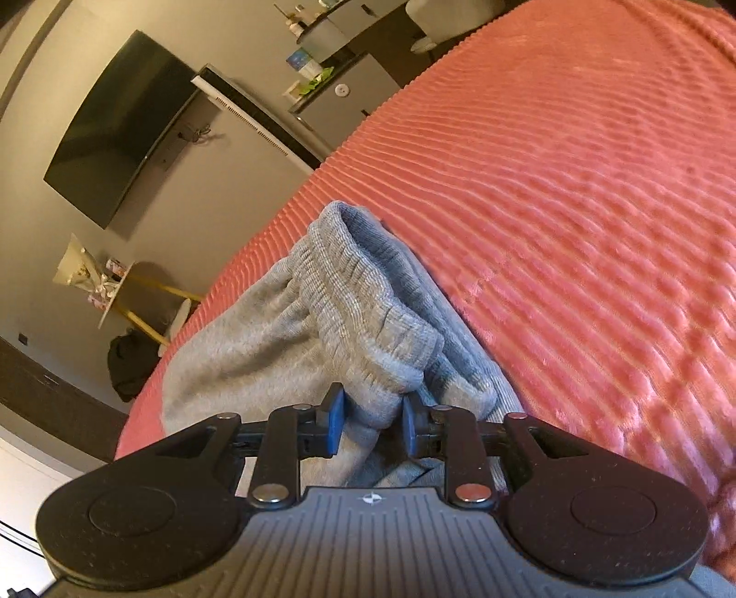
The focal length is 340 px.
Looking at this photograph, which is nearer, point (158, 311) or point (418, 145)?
point (418, 145)

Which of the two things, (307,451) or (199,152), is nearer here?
(307,451)

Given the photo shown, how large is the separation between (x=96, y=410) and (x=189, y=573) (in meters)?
3.23

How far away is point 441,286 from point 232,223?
6.267 feet

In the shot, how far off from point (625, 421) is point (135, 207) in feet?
7.20

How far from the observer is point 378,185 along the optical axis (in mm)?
367

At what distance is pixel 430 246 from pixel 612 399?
169 millimetres

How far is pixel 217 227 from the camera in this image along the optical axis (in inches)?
71.26

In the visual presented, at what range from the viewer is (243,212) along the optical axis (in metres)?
1.81

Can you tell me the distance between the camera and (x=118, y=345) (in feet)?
5.79

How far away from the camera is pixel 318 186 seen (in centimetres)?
50.0

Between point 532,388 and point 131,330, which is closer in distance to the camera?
point 532,388

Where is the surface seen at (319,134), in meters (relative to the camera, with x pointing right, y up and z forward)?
(-0.261, 0.761, 1.312)

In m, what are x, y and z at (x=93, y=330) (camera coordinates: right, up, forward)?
(-2.035, -0.127, 1.790)

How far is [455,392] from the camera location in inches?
5.14

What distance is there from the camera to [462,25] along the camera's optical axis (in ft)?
3.20

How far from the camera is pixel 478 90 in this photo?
35.0 centimetres

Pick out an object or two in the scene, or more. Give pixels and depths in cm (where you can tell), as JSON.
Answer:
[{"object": "ribbed waistband", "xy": [368, 313]}, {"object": "small round table", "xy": [120, 295]}, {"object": "black bag", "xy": [129, 364], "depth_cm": 173.6}, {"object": "dark TV", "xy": [120, 124], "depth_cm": 120.4}, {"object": "pants", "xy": [258, 341]}]
